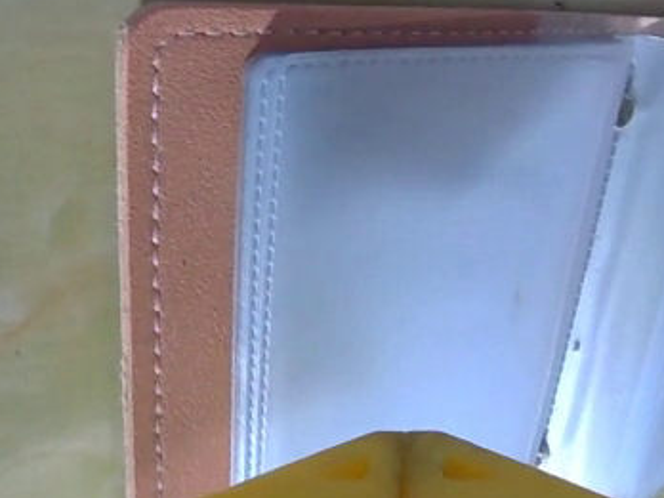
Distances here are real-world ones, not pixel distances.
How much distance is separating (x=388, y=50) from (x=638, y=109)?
5.0 cm

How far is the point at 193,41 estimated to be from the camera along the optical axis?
0.080m

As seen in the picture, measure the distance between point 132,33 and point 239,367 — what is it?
44 millimetres

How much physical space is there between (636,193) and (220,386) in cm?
7.3

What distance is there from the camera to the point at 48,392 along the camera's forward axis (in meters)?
0.096

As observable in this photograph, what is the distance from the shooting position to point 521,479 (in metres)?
0.077

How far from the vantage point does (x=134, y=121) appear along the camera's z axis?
81mm

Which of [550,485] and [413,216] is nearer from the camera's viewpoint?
[550,485]

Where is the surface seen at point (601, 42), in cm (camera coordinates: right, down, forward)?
(4.0, -3.0, 10.6)

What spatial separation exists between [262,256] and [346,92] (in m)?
0.022

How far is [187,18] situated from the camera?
7.9 centimetres

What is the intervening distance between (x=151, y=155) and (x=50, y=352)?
2.8 centimetres

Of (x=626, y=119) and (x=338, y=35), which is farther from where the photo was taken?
(x=626, y=119)

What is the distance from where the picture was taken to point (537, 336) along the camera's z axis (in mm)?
122

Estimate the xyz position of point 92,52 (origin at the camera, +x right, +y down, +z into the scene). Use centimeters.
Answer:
(-2.5, -2.1, 8.1)

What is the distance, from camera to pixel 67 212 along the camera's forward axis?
0.087 meters

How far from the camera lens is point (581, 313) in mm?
128

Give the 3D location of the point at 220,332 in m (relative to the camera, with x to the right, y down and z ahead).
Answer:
(-0.014, 0.010, 0.096)

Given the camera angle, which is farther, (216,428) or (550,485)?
(216,428)

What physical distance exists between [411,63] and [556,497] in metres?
0.051

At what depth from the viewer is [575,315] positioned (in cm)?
12.8
